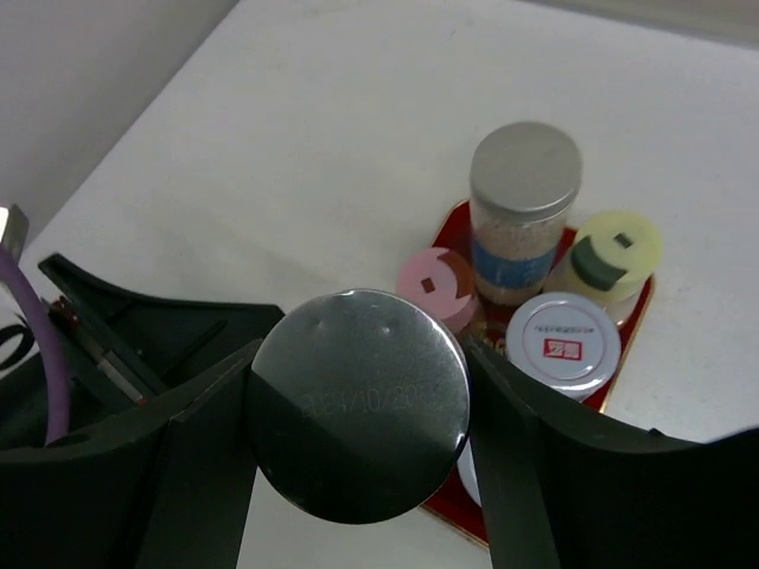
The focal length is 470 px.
[request] Please work out how wide the silver-capped bottle at column 357, row 397 is. Report lengths in m. Leave out the unit.
[reply] 0.053
[request] Which has more distance from the camera: the white-lidded jar at column 563, row 344 or the silver-capped bottle at column 357, row 397?
[reply] white-lidded jar
[request] In this picture, how far from the camera is the yellow-capped bottle at column 616, row 254 in m? Leave out the unit.
[reply] 0.262
[request] Compute the depth of the white table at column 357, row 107 in camera coordinates. Report lengths in m. Leave out the unit.
[reply] 0.490
[request] Which would the camera see as farther away: the pink-capped bottle at column 435, row 286 or the tall jar at column 524, row 202?
[reply] pink-capped bottle
